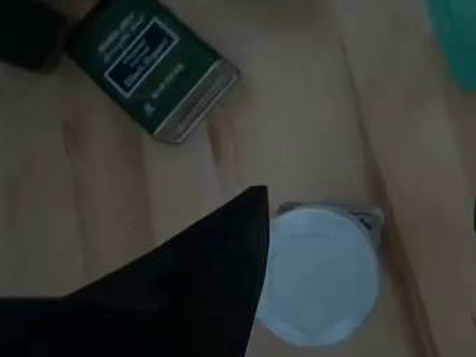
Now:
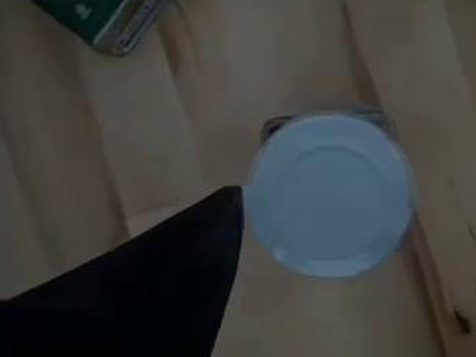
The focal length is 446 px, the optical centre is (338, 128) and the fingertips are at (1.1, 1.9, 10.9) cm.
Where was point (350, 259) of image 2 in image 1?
[334, 326]
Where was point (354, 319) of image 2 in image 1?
out of view
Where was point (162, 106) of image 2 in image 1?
[203, 187]
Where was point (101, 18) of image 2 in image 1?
[161, 115]
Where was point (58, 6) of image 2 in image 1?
[132, 105]
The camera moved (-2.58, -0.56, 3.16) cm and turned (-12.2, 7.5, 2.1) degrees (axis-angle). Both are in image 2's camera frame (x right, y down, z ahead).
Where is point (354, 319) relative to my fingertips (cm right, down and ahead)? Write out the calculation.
Same point in image 1: out of view, so can't triangulate
Estimated depth: about 23.5 cm
Right of the camera = (x - centre x) * depth / focal length = (354 - 338) * 23.5 / 446 = 0.8 cm
Down from the camera = (y - centre y) * depth / focal length = (319 - 128) * 23.5 / 446 = 10.1 cm
Offset = (right, down, depth) - fingertips = (0.8, 10.1, 23.5) - (1.1, 1.9, 10.9) = (-0.3, 8.2, 12.6) cm
Between the fingers? no
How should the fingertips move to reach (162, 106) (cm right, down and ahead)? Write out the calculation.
Same point in image 1: (203, 187)
Lens distortion: small
Corrected for the turn = (203, 187) rotated by (12.2, -7.5, -2.1) degrees = (138, 98)
Shift in x = 138 - 162 = -24 px
Pixels from centre = 138 - 338 = -200 px
Depth = (focal length * move right - pixels from centre * move ahead) / shift = (446 * (-2.58) - (-200) * 3.16) / (-24) = (-1150.68 - (-632)) / (-24) = -518.68 / (-24) = 21.6 cm
Right of the camera = (x - centre x) * depth / focal length = (162 - 338) * 21.6 / 446 = -8.5 cm
Down from the camera = (y - centre y) * depth / focal length = (106 - 128) * 21.6 / 446 = -1.1 cm
Offset = (right, down, depth) - fingertips = (-8.5, -1.1, 21.6) - (1.1, 1.9, 10.9) = (-9.6, -3.0, 10.7) cm
Between the fingers? no
